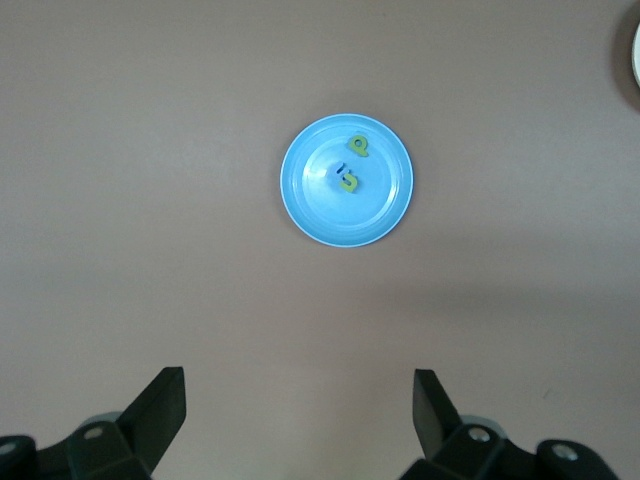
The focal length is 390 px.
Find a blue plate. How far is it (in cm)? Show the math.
Location: (347, 172)
Edge pixels: (280, 180), (412, 180)
Span in the image = 412 − 280 = 132 px
Actual span ≈ 20.0 cm
Depth = focal length × actual span / span in the image = 390 × 20.0 / 132 = 59.1 cm
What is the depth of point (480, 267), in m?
0.618
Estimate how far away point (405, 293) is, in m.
0.631
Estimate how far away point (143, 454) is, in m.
0.120
